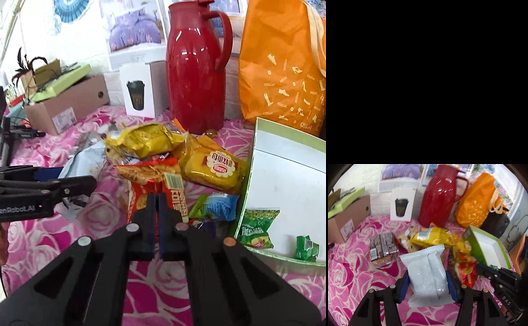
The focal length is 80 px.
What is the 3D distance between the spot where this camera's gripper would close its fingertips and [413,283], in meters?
0.038

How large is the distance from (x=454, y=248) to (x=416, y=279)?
0.153 meters

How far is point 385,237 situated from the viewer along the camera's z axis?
184mm

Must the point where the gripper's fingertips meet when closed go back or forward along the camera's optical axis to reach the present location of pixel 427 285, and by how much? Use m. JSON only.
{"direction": "back", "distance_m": 0.034}

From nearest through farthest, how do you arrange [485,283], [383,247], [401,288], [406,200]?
1. [401,288]
2. [383,247]
3. [485,283]
4. [406,200]

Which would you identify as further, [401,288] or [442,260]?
[442,260]

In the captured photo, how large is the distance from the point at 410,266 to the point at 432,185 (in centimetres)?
28.0

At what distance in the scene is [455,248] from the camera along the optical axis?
0.213m

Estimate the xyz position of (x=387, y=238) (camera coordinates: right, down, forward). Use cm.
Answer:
(-11.0, -3.6, 18.5)

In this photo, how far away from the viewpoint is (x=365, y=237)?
19.8cm

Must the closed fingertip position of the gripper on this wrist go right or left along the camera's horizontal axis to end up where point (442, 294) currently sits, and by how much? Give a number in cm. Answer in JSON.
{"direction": "right", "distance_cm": 2.0}

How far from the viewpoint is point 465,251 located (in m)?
0.214

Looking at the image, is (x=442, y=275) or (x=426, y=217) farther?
(x=426, y=217)

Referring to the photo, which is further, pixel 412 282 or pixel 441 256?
pixel 441 256

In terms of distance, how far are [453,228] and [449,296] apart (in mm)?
329

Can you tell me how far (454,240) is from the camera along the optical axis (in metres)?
0.223

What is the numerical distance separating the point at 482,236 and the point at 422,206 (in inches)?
13.15

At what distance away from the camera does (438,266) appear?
0.355 feet

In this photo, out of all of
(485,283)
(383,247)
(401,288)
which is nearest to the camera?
(401,288)

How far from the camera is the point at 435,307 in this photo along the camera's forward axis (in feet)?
0.458

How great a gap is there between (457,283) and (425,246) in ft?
0.352

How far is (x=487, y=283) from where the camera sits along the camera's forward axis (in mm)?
208

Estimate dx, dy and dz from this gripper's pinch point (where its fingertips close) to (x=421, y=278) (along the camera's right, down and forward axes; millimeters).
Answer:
(-9, 1, -32)

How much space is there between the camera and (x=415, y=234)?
0.172 m

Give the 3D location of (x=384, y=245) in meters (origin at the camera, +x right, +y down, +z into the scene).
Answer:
(-0.111, -0.017, 0.171)

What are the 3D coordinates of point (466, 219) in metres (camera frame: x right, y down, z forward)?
(0.183, -0.151, 0.312)

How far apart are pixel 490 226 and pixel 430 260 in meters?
0.478
